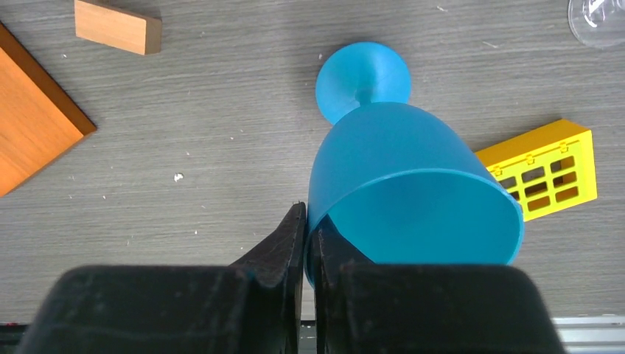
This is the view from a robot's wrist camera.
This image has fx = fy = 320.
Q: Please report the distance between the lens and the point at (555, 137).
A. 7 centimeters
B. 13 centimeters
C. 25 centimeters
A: C.
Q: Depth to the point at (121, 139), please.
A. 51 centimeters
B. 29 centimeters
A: B.
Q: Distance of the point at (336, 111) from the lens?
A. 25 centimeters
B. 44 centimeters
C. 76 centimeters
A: A.
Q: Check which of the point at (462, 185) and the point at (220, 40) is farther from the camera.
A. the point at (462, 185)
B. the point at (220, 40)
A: B.
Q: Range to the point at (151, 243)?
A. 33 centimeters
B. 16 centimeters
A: A.
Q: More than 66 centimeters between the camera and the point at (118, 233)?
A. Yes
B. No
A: B.
